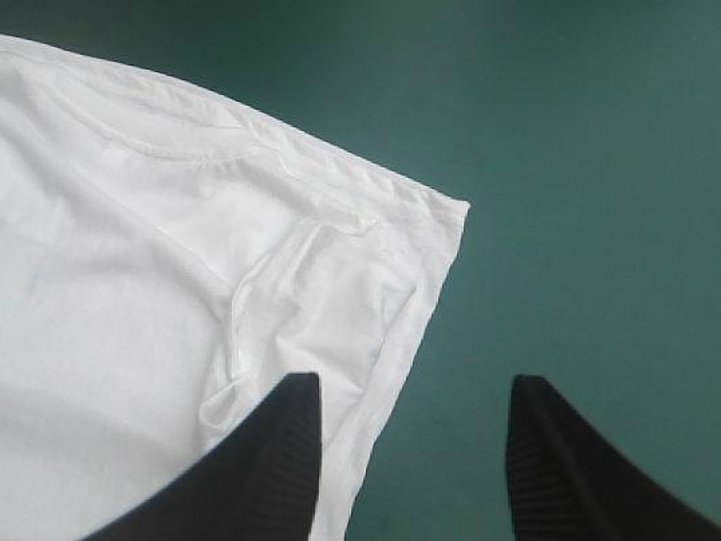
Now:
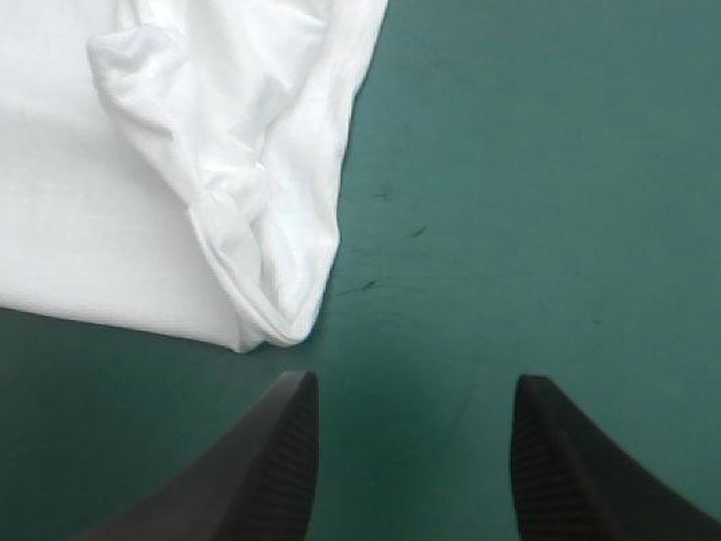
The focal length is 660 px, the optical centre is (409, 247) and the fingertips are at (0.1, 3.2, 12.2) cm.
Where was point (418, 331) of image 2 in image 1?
out of view
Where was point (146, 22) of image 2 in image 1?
[235, 375]
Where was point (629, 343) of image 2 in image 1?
out of view
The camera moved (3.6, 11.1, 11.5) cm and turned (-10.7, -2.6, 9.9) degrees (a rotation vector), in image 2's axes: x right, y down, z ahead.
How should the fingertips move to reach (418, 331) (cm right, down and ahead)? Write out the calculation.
Match in image 1: out of view, so can't triangulate
Depth by eye: about 28.6 cm
Right of the camera = (x - centre x) * depth / focal length = (418 - 409) * 28.6 / 660 = 0.4 cm
Down from the camera = (y - centre y) * depth / focal length = (331 - 247) * 28.6 / 660 = 3.6 cm
From the fingertips = (right, down, depth) - fingertips = (0.4, 3.6, 28.6) - (0.1, 3.2, 12.2) = (0.3, 0.4, 16.4) cm
Between the fingers? no
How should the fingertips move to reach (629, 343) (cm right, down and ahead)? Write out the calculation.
Match in image 1: out of view, so can't triangulate
Depth by eye: about 29.0 cm
Right of the camera = (x - centre x) * depth / focal length = (629 - 409) * 29.0 / 660 = 9.7 cm
Down from the camera = (y - centre y) * depth / focal length = (343 - 247) * 29.0 / 660 = 4.2 cm
From the fingertips = (right, down, depth) - fingertips = (9.7, 4.2, 29.0) - (0.1, 3.2, 12.2) = (9.6, 1.0, 16.8) cm
Between the fingers? no
